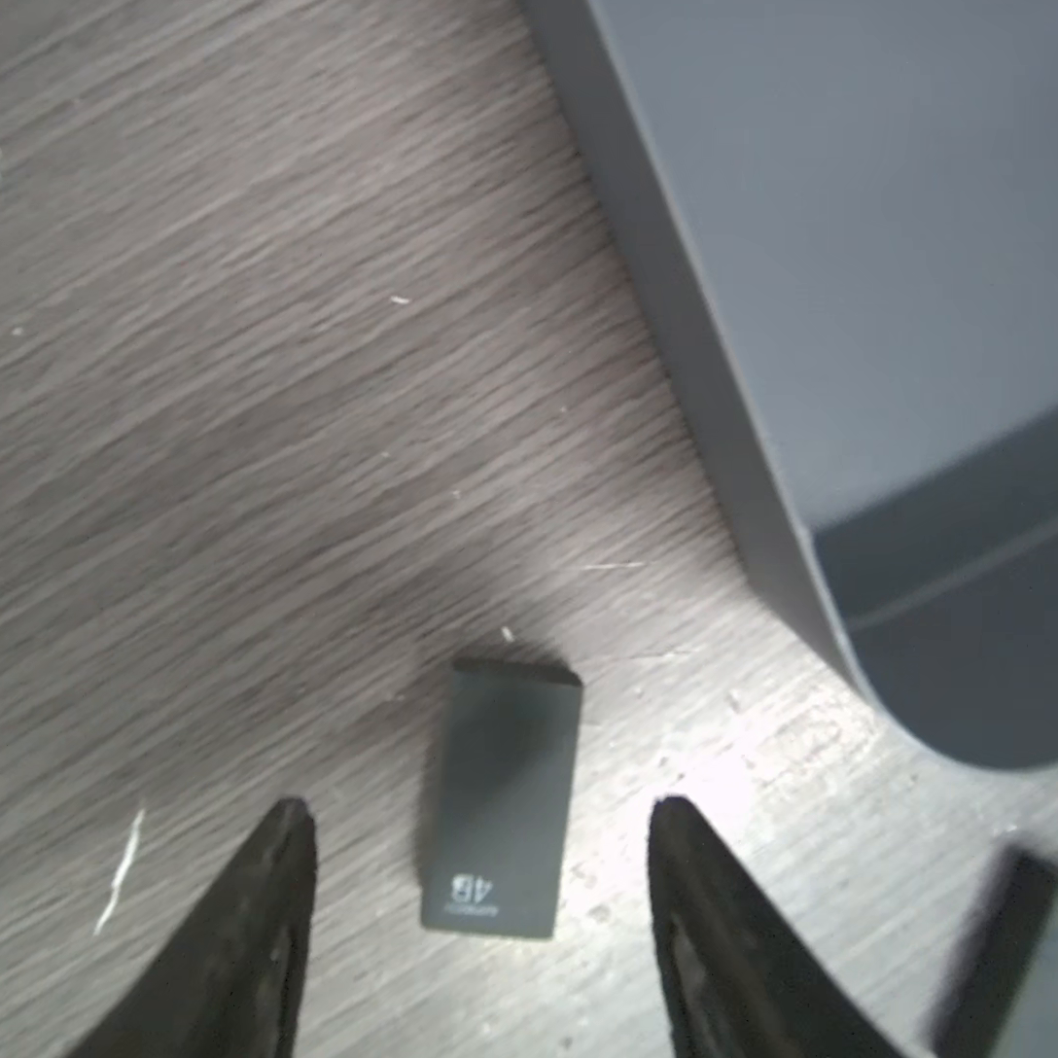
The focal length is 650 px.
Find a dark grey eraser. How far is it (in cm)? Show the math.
Pixel: (514, 710)
Endpoints: (440, 792), (568, 807)
Span in the image = √((568 - 440)² + (807 - 792)²) = 129 px
True span ≈ 2.4 cm
Distance from the camera = focal length · true span / span in the image = 650 · 2.4 / 129 = 12.1 cm
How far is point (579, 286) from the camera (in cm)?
12.5
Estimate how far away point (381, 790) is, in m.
0.125
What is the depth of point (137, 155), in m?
0.119
